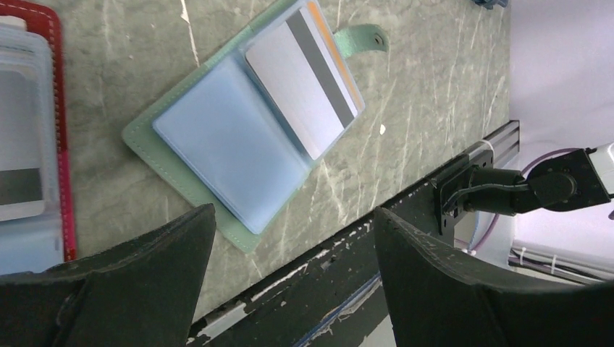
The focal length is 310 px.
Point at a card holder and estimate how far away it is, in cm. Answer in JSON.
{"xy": [232, 144], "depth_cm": 18.1}
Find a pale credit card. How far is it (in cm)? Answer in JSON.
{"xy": [300, 90], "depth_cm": 20.4}
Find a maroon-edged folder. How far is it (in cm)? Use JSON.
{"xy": [61, 144], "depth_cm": 13.4}
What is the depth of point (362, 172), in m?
0.29
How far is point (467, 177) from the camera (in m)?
0.43
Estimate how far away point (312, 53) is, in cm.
20.4
